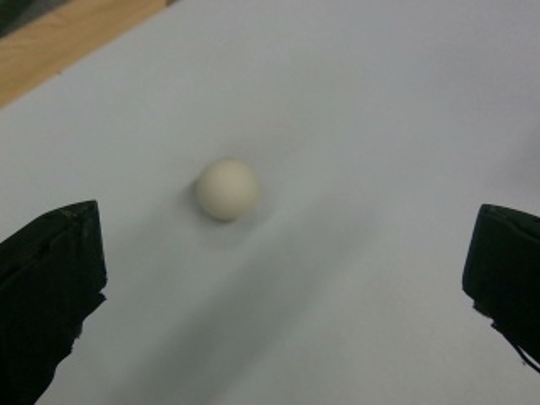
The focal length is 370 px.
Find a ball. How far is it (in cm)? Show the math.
Position in the image: (226, 191)
Edges: (196, 203), (256, 177)
Size in the image = √((256 − 196)² + (203 − 177)²) = 65 px
Real size ≈ 4.2 cm
Depth = focal length × real size ÷ size in the image = 370 × 4.2 ÷ 65 = 23.9 cm
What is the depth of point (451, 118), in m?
0.289
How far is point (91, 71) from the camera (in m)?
0.304
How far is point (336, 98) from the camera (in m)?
0.295
